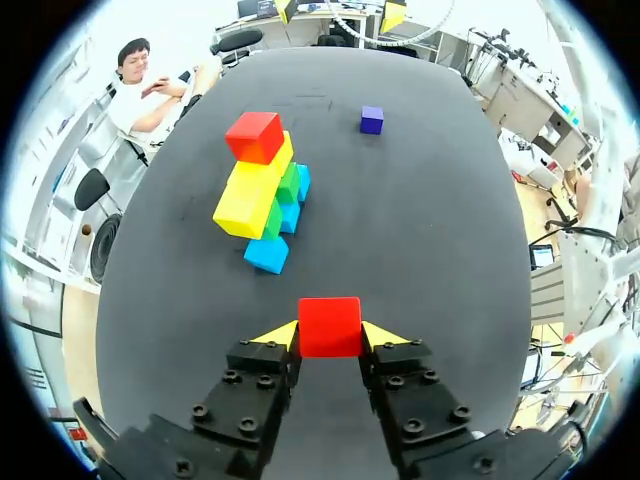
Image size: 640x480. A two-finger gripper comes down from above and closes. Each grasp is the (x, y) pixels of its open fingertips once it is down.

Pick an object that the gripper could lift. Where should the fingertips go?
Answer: [[213, 175], [298, 164]]

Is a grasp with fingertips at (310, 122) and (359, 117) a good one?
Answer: No

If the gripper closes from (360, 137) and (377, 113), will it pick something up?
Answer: Yes

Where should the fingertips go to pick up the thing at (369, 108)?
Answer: [[353, 122], [387, 126]]

